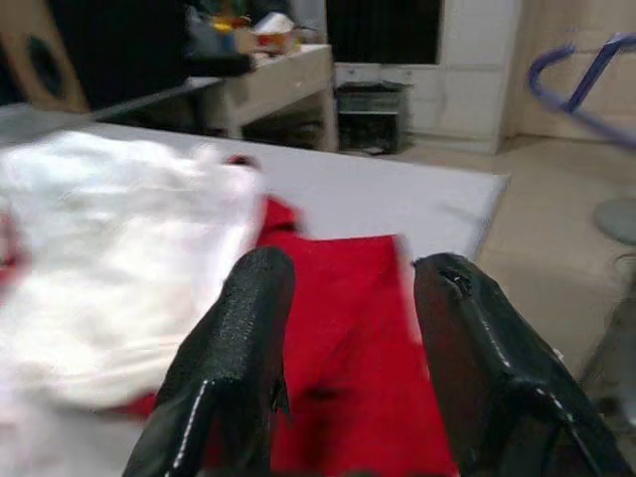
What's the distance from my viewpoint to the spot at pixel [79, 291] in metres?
0.237 m

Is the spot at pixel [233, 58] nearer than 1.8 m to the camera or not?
yes

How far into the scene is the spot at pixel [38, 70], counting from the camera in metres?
0.843 m

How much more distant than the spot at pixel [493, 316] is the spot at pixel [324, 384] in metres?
0.129 m

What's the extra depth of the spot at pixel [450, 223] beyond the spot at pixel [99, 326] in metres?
0.132 m

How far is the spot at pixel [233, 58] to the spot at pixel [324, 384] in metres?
0.980 m

